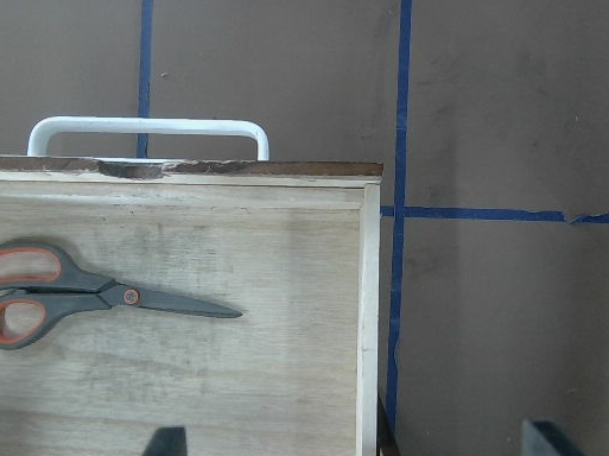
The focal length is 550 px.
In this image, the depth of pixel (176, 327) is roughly 40.1 centimeters.
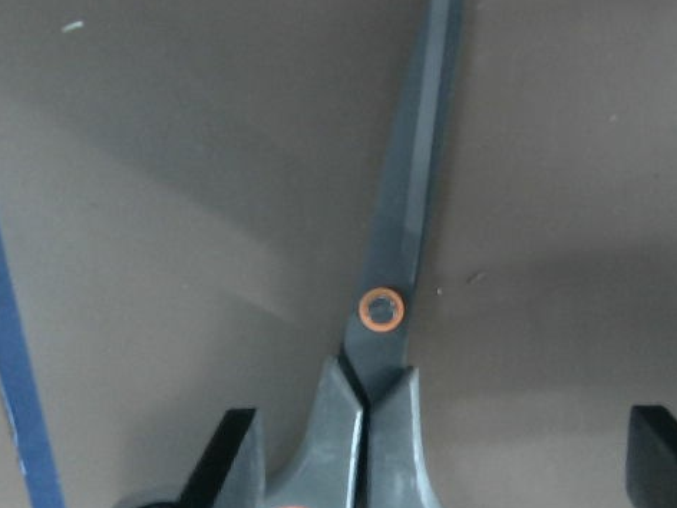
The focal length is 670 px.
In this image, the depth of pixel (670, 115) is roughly 14.6 centimeters.
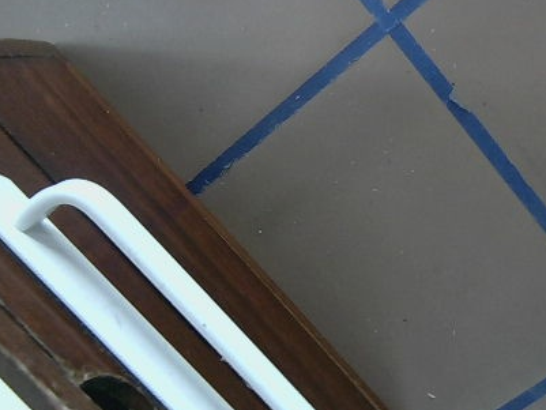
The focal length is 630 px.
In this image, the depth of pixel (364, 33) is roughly 36.3 centimeters.
